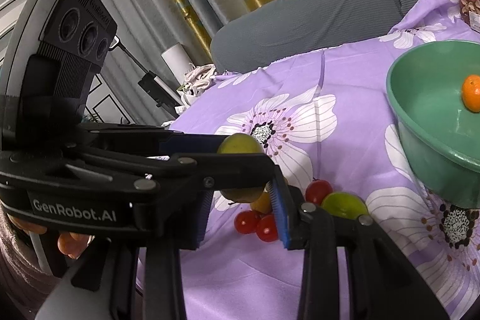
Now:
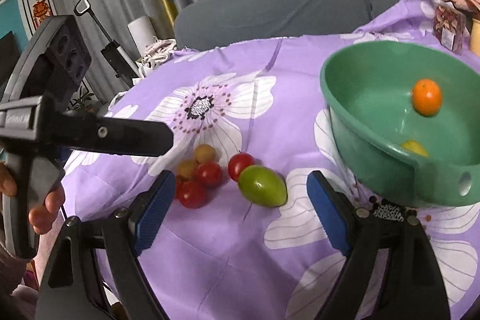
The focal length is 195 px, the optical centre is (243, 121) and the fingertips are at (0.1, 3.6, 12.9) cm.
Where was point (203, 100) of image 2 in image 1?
[263, 127]
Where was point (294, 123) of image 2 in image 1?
[364, 142]
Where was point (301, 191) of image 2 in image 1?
[385, 213]
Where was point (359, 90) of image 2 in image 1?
[415, 97]
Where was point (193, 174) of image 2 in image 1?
[270, 208]
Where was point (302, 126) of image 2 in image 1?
[373, 145]
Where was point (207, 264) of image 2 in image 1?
[297, 296]
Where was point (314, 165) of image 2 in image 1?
[392, 184]
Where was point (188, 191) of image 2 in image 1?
[267, 226]
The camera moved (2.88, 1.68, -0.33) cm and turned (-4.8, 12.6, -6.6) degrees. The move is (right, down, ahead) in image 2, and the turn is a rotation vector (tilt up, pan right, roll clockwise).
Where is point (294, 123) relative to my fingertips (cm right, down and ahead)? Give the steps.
In image 1: (364, 142)
Lens distortion: too large to triangulate
Estimated depth: about 20.4 cm
Right of the camera: about 5.5 cm
Down from the camera: about 0.2 cm
From the fingertips = (right, down, depth) - fingertips = (5.5, 0.2, 20.4) - (0.1, 3.6, 12.9) = (5.4, -3.4, 7.5) cm
If I closed now, would that point be between the fingertips? no
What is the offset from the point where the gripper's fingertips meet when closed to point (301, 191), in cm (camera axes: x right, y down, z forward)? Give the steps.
In image 1: (385, 213)
Lens distortion: too large to triangulate
Estimated depth: about 13.2 cm
Right of the camera: about 4.3 cm
Down from the camera: about 5.1 cm
From the fingertips = (right, down, depth) - fingertips = (4.3, 5.1, 13.2) - (0.1, 3.6, 12.9) = (4.2, 1.5, 0.3) cm
If I closed now, would that point be between the fingertips? maybe
